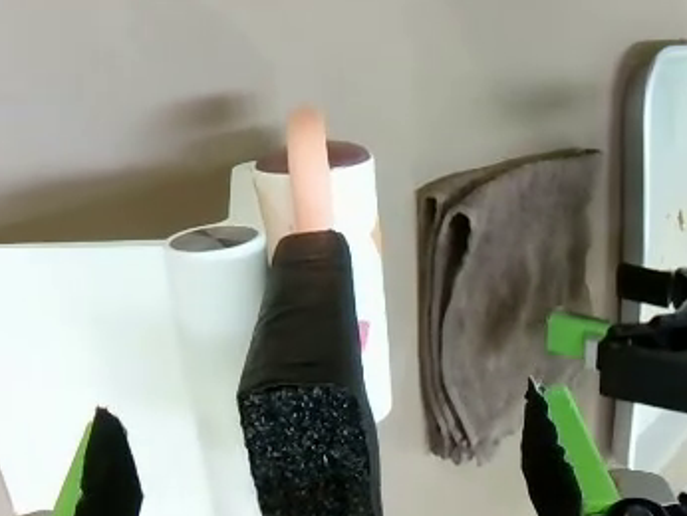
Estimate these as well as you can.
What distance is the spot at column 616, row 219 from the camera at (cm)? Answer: From where the picture was taken, the spot at column 616, row 219 is about 50.2cm away.
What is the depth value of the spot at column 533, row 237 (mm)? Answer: The camera sees the spot at column 533, row 237 at a depth of 412mm.
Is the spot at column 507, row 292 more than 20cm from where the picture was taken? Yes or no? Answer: yes
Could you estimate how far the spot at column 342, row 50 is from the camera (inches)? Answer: From where the picture was taken, the spot at column 342, row 50 is about 11.9in away.
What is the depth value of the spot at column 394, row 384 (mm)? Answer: The depth of the spot at column 394, row 384 is 363mm.
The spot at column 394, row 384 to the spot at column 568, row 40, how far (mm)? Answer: Going straight from the spot at column 394, row 384 to the spot at column 568, row 40 covers 241mm.
